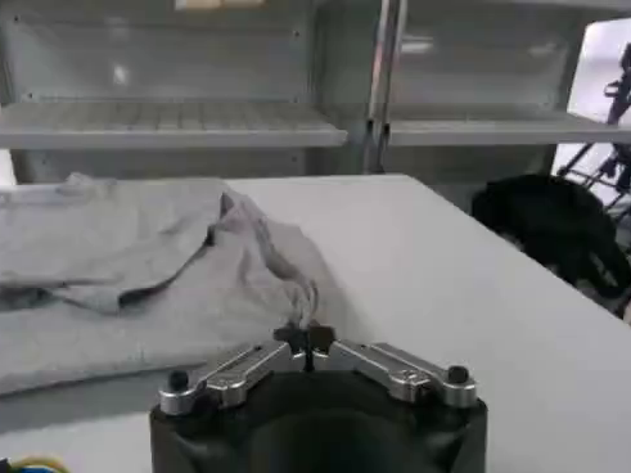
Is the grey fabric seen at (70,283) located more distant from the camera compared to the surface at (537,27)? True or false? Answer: false
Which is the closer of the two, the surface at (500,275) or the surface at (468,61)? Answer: The nearer to the camera, of the surface at (500,275) and the surface at (468,61), is the surface at (500,275).
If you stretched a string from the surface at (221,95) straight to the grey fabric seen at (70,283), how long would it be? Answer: Straight-line distance, the surface at (221,95) to the grey fabric seen at (70,283): 1.16 m.
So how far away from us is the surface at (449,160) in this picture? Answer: Measured from the camera, the surface at (449,160) is 1.60 m away.
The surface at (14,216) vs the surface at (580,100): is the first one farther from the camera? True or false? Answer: false
